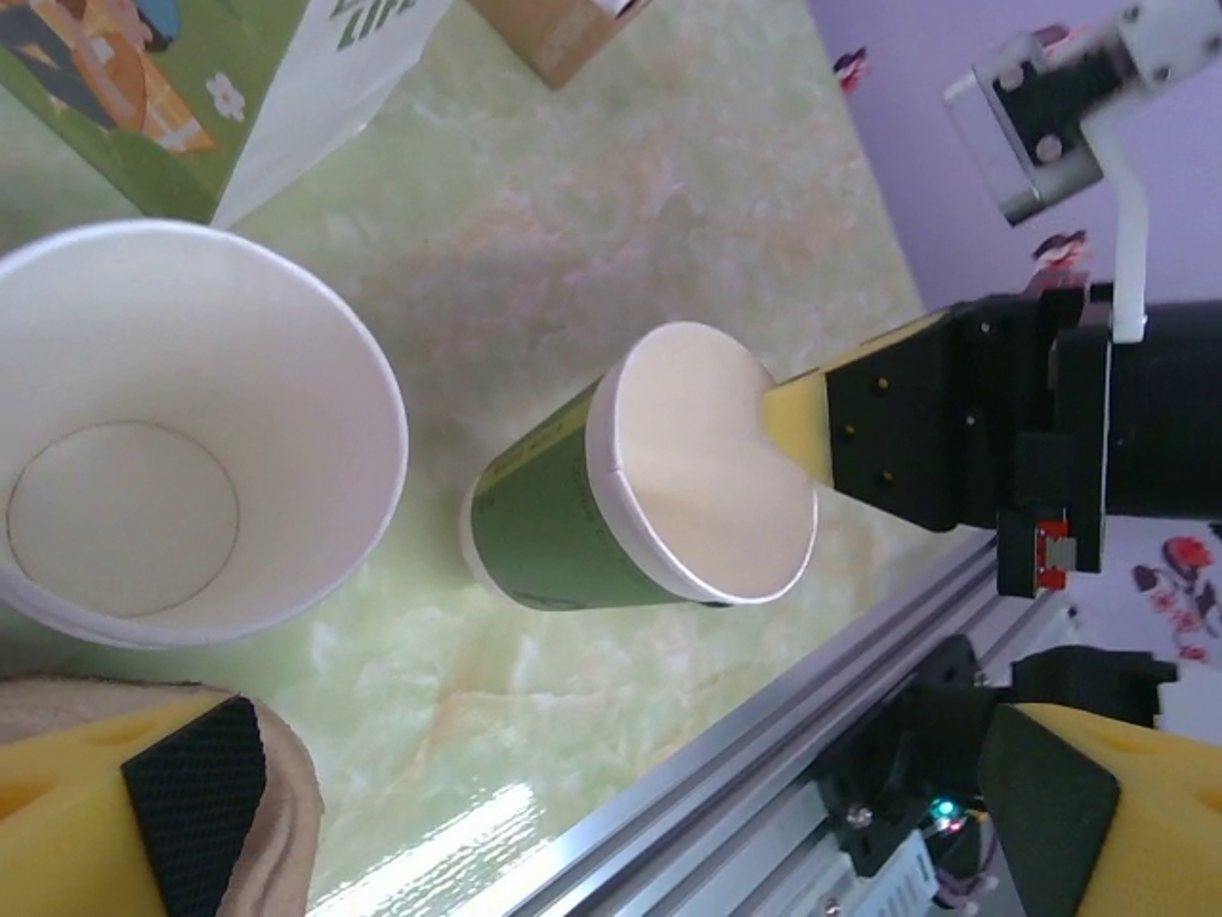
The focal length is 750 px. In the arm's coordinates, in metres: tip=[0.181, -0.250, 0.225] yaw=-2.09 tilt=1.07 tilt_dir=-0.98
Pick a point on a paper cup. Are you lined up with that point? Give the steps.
Paper cup: at (205, 428)
Going straight down, the gripper lands at: (275, 726)
Offset right in the image ≈ -0.031 m
Offset up in the image ≈ 0.088 m
Image right, in the arm's axes = (cos(yaw), sin(yaw)) = (cos(-2.09), sin(-2.09)) = (-0.496, -0.868)
Image up, in the arm's axes = (-sin(yaw), cos(yaw)) = (0.868, -0.496)
Move = offset right × image right + offset up × image up = -0.031 × (-0.496, -0.868) + 0.088 × (0.868, -0.496) = (0.092, -0.017) m
Goal = tip + move = (0.181, -0.250) + (0.092, -0.017) = (0.273, -0.267) m
Length of the move = √(0.092² + (-0.017)²) = 0.094 m
Lined up (within 0.02 m)? 0.094 ≥ 0.02, so no
